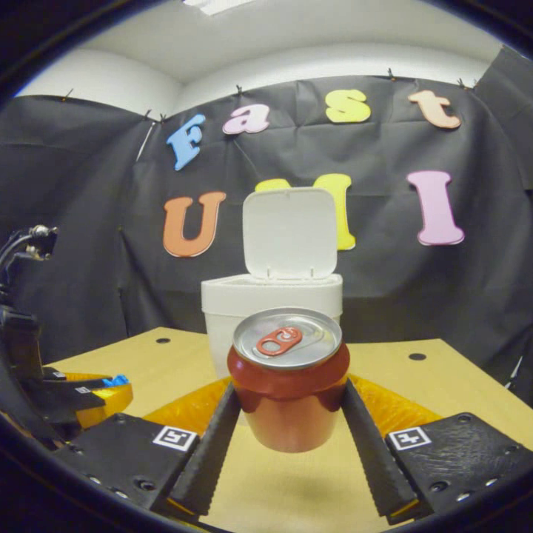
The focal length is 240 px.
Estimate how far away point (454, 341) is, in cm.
68.8
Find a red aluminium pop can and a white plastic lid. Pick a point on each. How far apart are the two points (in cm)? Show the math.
Red aluminium pop can: pixel (289, 357), depth ≈ 9.8 cm
White plastic lid: pixel (289, 223), depth ≈ 46.7 cm
Difference across the image ≈ 15.9 cm
Depth difference = 46.7 - 9.8 = 36.9 cm
Distance = √(difference across the image² + depth difference²) = √(15.9² + 36.9²) = 40.2 cm
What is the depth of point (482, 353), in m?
0.64
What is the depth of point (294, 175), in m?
0.83
